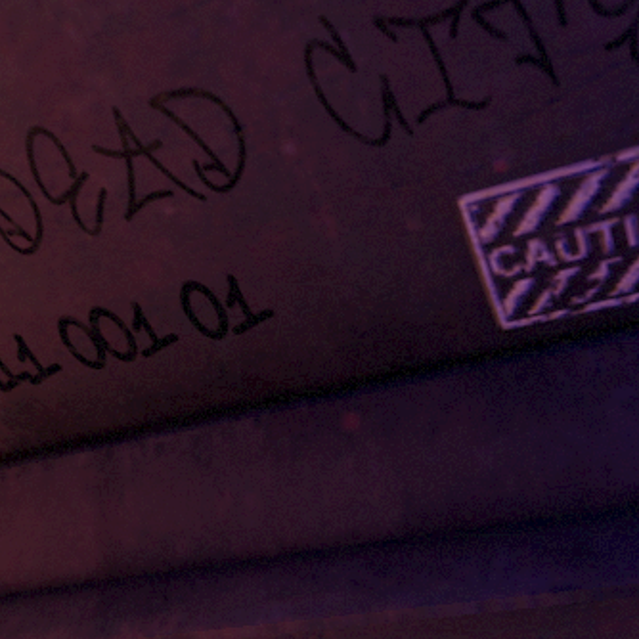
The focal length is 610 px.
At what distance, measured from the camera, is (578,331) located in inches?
90.6

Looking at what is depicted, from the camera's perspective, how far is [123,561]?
3200 millimetres

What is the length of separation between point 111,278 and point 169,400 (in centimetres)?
67

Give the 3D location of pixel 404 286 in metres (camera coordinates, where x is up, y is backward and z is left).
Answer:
(0.14, -2.37, -0.35)

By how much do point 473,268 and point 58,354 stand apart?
1.94m

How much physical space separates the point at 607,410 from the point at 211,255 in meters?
1.66

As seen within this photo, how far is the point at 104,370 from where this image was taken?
10.0 feet

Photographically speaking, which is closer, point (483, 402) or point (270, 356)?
point (483, 402)

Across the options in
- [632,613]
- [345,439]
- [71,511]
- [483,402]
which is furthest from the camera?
[71,511]

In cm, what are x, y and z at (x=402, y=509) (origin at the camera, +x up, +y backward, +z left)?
(-78, -257, -37)

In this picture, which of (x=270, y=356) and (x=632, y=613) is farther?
(x=270, y=356)

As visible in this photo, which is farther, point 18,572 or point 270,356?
point 18,572

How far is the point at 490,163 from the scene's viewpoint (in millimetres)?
1999

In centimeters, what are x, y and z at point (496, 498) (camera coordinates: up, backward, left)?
(-70, -239, -72)

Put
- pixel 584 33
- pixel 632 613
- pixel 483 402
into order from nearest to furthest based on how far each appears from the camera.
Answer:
1. pixel 584 33
2. pixel 632 613
3. pixel 483 402

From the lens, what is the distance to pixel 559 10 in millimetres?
1672

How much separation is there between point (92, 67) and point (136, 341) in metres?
1.17

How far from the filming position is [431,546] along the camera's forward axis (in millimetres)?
2474

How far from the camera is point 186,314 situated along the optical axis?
9.00 ft

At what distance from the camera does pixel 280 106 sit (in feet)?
6.88

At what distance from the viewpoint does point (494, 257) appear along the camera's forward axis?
220cm

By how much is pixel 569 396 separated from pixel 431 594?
0.91m

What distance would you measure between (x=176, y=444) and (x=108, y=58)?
1752 mm
